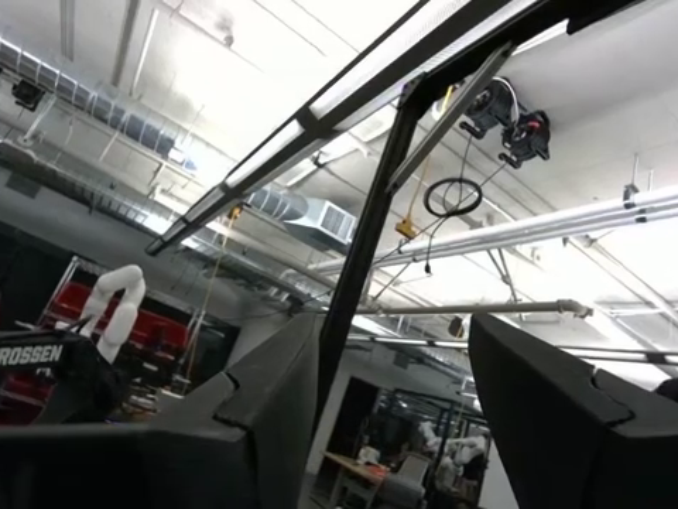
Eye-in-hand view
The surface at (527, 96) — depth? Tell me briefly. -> 2.37 m or so.
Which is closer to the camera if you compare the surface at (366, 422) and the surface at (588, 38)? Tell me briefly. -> Looks like the surface at (588, 38).
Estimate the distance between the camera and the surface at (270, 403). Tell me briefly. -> Roughly 0.07 m from the viewpoint.
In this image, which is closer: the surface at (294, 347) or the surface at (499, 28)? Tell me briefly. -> The surface at (294, 347) is closest.
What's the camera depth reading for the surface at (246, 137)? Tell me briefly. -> Depth: 3.80 m.
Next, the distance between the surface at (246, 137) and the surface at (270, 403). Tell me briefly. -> That's roughly 3.93 m.
